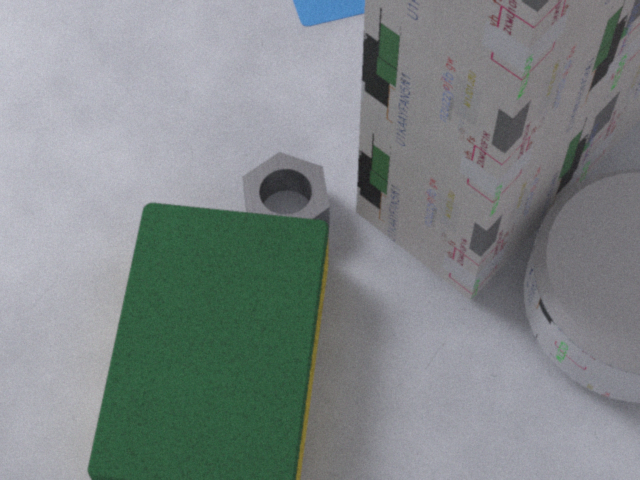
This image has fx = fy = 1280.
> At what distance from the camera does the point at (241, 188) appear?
~0.519 m.
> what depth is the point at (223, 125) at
~0.533 m.
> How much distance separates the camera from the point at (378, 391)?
~0.477 m.
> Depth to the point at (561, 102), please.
~0.415 m.
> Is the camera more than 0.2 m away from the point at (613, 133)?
Yes.
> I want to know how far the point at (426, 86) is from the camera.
~0.405 m.
